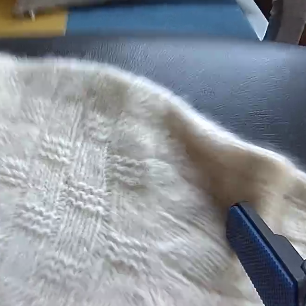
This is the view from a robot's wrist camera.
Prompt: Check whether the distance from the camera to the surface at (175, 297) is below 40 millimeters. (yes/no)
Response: No.

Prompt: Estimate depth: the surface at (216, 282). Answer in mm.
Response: 109

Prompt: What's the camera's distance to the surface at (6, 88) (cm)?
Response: 15.2

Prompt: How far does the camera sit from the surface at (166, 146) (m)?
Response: 0.132

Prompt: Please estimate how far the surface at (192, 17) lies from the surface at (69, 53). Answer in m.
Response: 0.413

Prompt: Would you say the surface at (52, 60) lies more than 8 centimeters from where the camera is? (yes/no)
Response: Yes.

